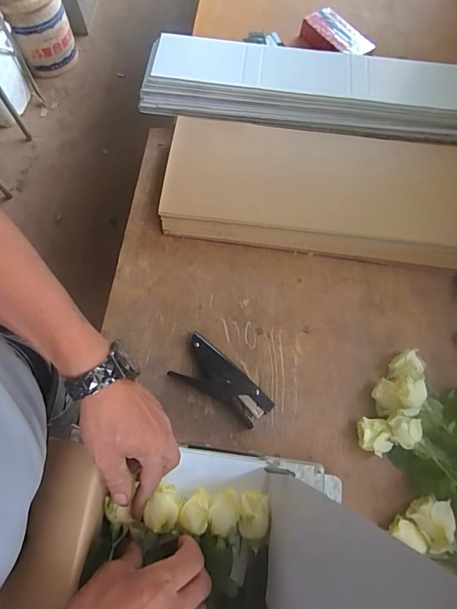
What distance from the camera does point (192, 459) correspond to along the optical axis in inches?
17.49

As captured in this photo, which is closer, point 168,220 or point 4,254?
point 4,254

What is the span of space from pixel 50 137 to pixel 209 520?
1.595 metres

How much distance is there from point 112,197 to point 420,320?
4.112ft

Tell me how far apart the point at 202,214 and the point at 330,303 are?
0.253m

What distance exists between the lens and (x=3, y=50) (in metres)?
1.315

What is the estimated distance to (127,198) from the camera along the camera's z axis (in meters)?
1.481

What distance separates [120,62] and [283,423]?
177.9cm

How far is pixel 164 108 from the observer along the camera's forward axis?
0.687 m

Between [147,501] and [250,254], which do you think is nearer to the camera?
[147,501]

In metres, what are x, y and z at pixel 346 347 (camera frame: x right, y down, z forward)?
(0.183, 0.065, 0.582)

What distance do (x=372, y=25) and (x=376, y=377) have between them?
2.640 feet

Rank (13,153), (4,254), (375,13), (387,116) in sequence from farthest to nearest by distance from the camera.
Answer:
(13,153) > (375,13) > (387,116) > (4,254)

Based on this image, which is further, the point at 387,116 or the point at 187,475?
the point at 387,116

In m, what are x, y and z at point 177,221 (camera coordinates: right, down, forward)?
(-0.085, -0.137, 0.600)

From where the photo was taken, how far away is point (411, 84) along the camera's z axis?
27.94 inches

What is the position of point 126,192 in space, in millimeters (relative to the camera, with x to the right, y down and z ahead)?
(-416, -459, 1477)

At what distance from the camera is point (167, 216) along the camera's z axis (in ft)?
1.960

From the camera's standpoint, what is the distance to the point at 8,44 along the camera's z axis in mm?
1332

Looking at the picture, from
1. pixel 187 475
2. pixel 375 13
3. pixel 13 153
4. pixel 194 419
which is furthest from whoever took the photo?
pixel 13 153

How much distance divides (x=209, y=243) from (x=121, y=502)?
40.1cm

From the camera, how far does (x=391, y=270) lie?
63.4 cm

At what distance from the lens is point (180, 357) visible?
0.564 m
